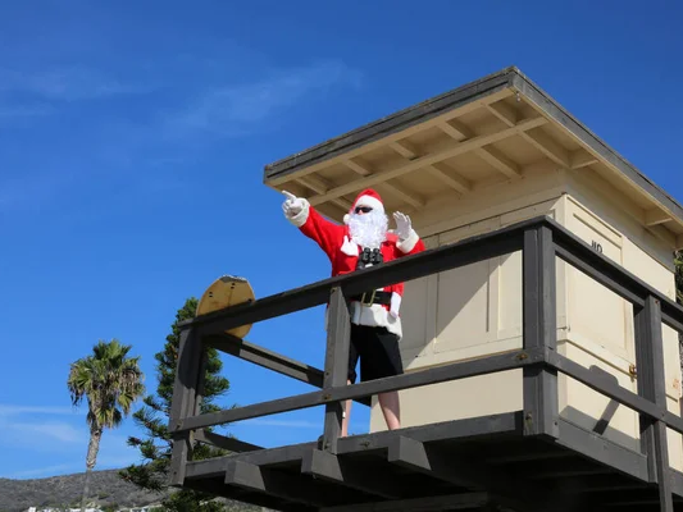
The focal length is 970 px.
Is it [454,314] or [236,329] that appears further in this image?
[454,314]

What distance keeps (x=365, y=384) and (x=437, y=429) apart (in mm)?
503

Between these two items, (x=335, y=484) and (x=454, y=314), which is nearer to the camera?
(x=335, y=484)

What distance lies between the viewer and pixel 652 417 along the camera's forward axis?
18.2ft

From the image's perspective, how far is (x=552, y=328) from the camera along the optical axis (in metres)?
4.84

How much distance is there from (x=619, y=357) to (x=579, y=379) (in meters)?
3.00

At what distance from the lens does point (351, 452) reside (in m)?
5.46

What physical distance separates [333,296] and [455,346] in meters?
2.18

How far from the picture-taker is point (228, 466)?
233 inches

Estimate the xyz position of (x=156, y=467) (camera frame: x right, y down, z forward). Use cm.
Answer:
(-501, 576, 2650)

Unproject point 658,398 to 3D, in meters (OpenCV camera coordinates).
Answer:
(1.81, 0.82, 5.55)

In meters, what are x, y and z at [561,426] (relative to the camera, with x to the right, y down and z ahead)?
(1.08, 0.84, 4.76)

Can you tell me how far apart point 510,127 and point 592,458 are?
10.7 feet

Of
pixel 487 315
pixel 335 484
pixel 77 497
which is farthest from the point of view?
pixel 77 497

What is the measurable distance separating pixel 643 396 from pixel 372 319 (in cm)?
174

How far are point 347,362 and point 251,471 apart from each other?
3.04ft

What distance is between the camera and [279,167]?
29.1 ft

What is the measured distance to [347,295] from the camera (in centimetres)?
593

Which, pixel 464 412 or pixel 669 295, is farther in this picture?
pixel 669 295

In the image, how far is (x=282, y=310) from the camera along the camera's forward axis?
6.28 metres

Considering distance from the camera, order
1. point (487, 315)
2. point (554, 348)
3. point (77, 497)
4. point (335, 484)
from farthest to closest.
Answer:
point (77, 497) → point (487, 315) → point (335, 484) → point (554, 348)

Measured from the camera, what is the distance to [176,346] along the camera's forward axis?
89.8 feet

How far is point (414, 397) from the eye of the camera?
7.91 metres
